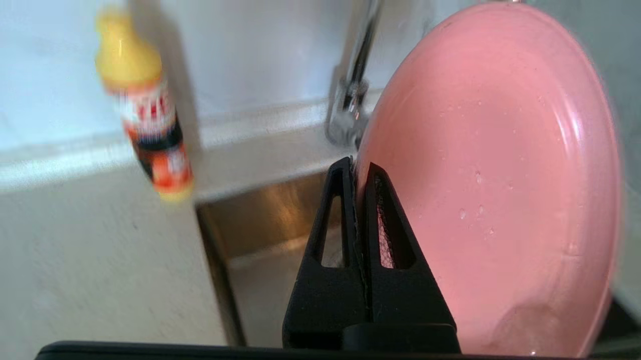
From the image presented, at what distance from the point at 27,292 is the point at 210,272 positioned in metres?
0.189

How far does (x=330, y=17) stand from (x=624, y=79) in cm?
43.2

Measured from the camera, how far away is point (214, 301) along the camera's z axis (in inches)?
14.75

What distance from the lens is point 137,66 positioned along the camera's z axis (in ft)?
0.946

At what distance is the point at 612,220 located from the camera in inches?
7.17

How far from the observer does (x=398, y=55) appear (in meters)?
0.519

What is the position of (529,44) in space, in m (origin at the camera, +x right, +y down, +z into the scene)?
(0.101, -0.068, 0.156)

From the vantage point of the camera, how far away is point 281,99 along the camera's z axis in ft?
1.644

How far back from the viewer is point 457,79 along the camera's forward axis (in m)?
0.150

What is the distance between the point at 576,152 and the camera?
0.185 m

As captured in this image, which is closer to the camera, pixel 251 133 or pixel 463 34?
pixel 463 34

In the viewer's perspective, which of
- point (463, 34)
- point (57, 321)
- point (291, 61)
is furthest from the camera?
point (291, 61)

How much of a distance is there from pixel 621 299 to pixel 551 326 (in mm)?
401

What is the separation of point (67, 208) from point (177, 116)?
7.94 inches

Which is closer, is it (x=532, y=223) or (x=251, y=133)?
(x=532, y=223)

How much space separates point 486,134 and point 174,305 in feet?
1.174

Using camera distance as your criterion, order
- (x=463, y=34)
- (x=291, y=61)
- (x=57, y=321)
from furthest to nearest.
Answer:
(x=291, y=61), (x=57, y=321), (x=463, y=34)

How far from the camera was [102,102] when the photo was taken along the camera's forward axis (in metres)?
0.399

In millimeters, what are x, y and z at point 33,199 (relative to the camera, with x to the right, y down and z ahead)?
(-367, 19, 413)

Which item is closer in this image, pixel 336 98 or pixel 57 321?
pixel 57 321

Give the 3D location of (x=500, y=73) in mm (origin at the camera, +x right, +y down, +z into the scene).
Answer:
(88, -55, 159)

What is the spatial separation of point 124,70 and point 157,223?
208mm

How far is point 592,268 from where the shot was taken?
0.183m
